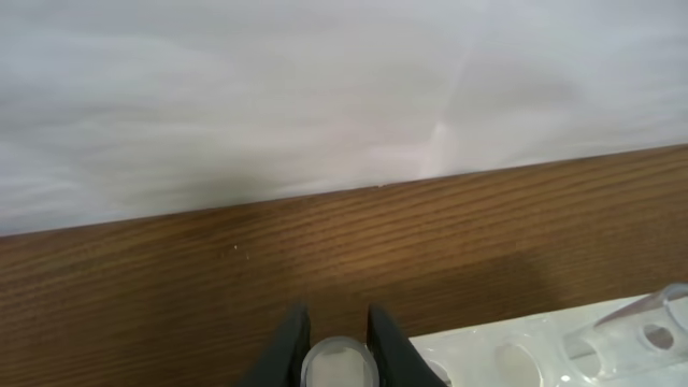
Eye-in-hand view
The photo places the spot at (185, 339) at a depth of 0.202 m.
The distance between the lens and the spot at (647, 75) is 0.257 m.
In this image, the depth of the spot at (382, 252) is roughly 0.245 m.
